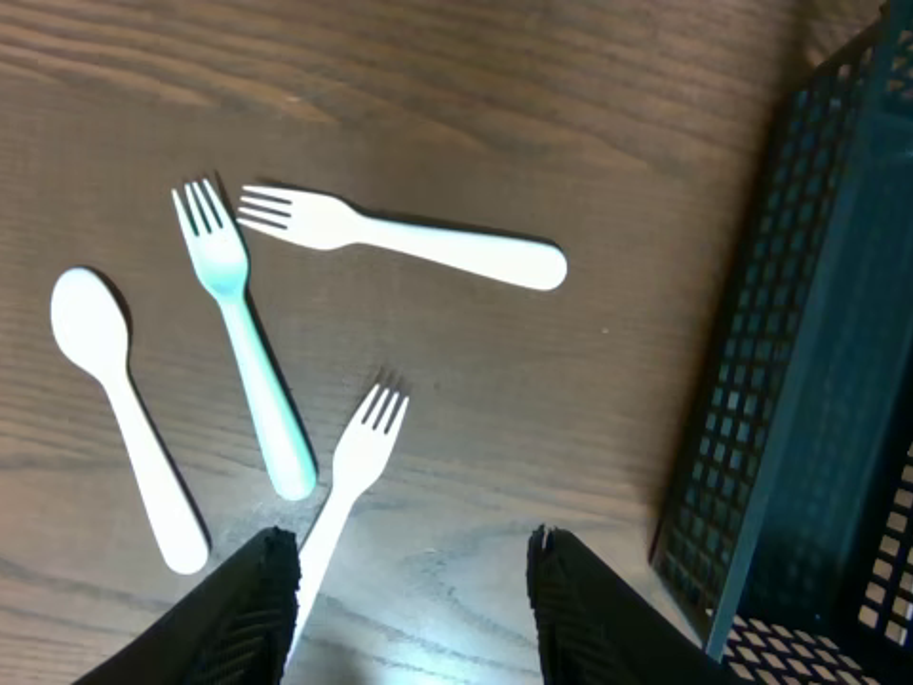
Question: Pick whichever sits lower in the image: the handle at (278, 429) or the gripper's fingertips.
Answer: The gripper's fingertips

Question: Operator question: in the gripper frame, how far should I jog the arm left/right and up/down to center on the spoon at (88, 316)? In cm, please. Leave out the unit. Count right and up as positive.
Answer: [-15.6, -4.8]

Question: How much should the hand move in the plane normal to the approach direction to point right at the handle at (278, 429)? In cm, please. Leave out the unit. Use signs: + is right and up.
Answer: [-6.4, -10.0]

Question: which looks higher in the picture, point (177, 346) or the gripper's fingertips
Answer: Point (177, 346)

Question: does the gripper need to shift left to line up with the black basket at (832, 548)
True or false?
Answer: False

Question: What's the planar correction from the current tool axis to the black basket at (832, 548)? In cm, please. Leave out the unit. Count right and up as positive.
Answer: [22.2, -16.6]

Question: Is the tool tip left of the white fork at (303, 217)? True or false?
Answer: False

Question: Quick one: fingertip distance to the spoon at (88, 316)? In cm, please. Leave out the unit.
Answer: 26.1

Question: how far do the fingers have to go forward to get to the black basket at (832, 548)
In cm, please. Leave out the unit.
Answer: 17.0

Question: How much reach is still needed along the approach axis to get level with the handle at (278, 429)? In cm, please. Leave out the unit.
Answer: 18.4

